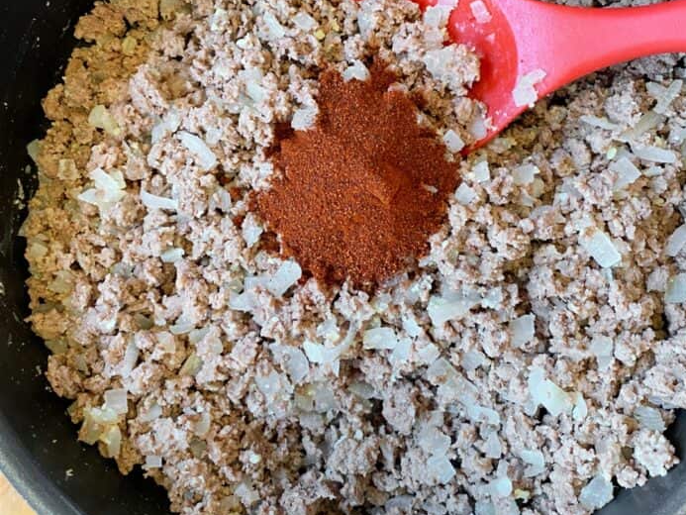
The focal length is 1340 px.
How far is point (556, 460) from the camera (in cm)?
41.8
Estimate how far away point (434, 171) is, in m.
0.419
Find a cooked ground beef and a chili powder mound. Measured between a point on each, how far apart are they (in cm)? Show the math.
Cooked ground beef: pixel (438, 339), depth ~ 42.1 cm
Chili powder mound: pixel (359, 182), depth ~ 40.6 cm
Gap across the image ~ 5.5 cm
Depth gap = 42.1 - 40.6 = 1.5 cm
Straight-line distance = sqrt(gap across the image**2 + depth gap**2) = sqrt(5.5**2 + 1.5**2) = 5.7 cm
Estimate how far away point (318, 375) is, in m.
0.419
